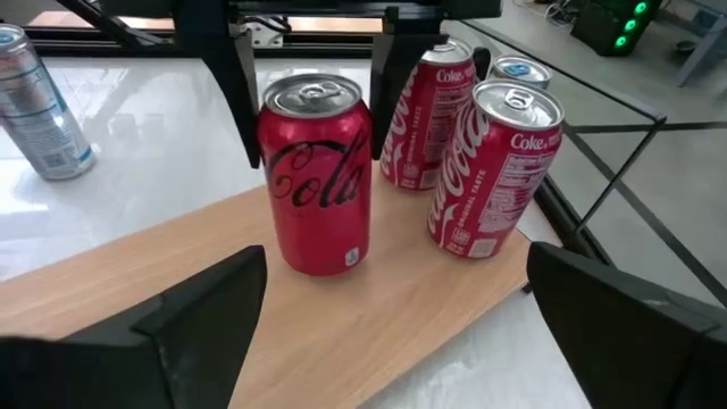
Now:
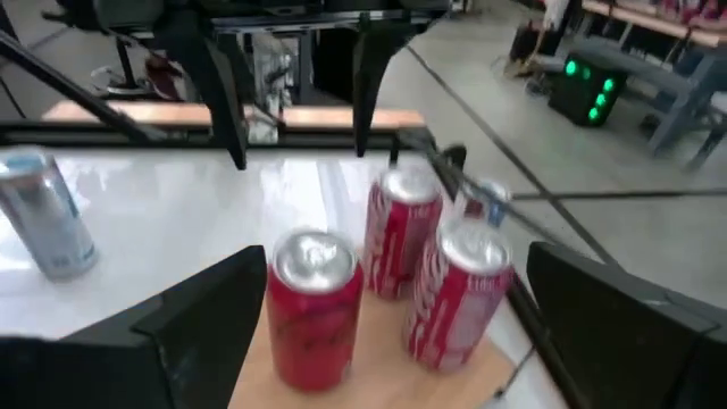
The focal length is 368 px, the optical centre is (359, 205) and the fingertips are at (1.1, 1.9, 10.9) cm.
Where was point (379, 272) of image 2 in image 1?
[401, 158]
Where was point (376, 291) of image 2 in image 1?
[396, 181]
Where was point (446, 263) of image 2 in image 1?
[486, 121]
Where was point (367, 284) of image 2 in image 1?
[386, 173]
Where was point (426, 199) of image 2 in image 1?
[458, 62]
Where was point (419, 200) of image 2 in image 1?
[450, 63]
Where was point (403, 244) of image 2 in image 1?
[429, 122]
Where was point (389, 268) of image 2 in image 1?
[411, 153]
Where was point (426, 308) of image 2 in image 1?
[458, 184]
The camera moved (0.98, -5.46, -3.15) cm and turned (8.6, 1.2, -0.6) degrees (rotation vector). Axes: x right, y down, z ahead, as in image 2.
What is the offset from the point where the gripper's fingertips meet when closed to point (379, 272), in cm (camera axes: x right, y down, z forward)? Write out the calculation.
Match in image 1: (401, 158)
Lens distortion: small
With the camera's turn undone = (401, 158) rotated by (-8.6, -1.2, 0.6) degrees = (393, 214)
Disparity in y = 214 - 272 = -58 px
Pixels from centre = 214 - 205 = 9 px
Depth = (focal length * move down - pixels from centre * move ahead) / disparity = (368 * (-5.46) - 9 * (-3.15)) / (-58) = (-2009.28 - (-28.35)) / (-58) = -1980.93 / (-58) = 34.2 cm
Right of the camera = (x - centre x) * depth / focal length = (379 - 359) * 34.2 / 368 = 1.9 cm
Down from the camera = (y - centre y) * depth / focal length = (272 - 205) * 34.2 / 368 = 6.2 cm
Offset = (right, down, depth) - fingertips = (1.9, 6.2, 34.2) - (1.1, 1.9, 10.9) = (0.8, 4.3, 23.3) cm
Is that point where the fingertips would close? no
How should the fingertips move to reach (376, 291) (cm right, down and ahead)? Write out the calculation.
Match in image 1: (396, 181)
Lens distortion: small
With the camera's turn undone = (396, 181) rotated by (-8.6, -1.2, 0.6) degrees = (388, 237)
Disparity in y = 237 - 291 = -54 px
Pixels from centre = 237 - 205 = 32 px
Depth = (focal length * move down - pixels from centre * move ahead) / disparity = (368 * (-5.46) - 32 * (-3.15)) / (-54) = (-2009.28 - (-100.8)) / (-54) = -1908.48 / (-54) = 35.3 cm
Right of the camera = (x - centre x) * depth / focal length = (376 - 359) * 35.3 / 368 = 1.6 cm
Down from the camera = (y - centre y) * depth / focal length = (291 - 205) * 35.3 / 368 = 8.2 cm
Offset = (right, down, depth) - fingertips = (1.6, 8.2, 35.3) - (1.1, 1.9, 10.9) = (0.5, 6.3, 24.4) cm
Is that point where the fingertips would close? no
